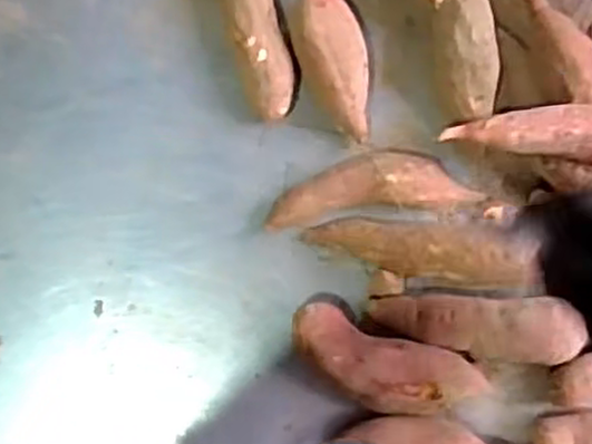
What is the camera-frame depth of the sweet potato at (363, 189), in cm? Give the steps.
Edge pixels: (266, 221), (487, 197)
Physical size across the view ≈ 13.4 cm
Size in the image = sqrt((487 - 266)^2 + (221 - 197)^2) = 222 px
Focal length ≈ 830 px
Distance = focal length * physical size / size in the image = 830 * 13.4 / 222 = 50.1 cm
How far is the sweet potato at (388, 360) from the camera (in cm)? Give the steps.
Edge pixels: (294, 314), (482, 392)
Physical size across the view ≈ 11.9 cm
Size in the image = sqrt((482 - 294)^2 + (392 - 314)^2) = 204 px
Distance = focal length * physical size / size in the image = 830 * 11.9 / 204 = 48.4 cm
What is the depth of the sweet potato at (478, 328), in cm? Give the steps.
Edge pixels: (374, 321), (586, 328)
Physical size across the view ≈ 12.4 cm
Size in the image = sqrt((586 - 374)^2 + (328 - 321)^2) = 212 px
Distance = focal length * physical size / size in the image = 830 * 12.4 / 212 = 48.5 cm
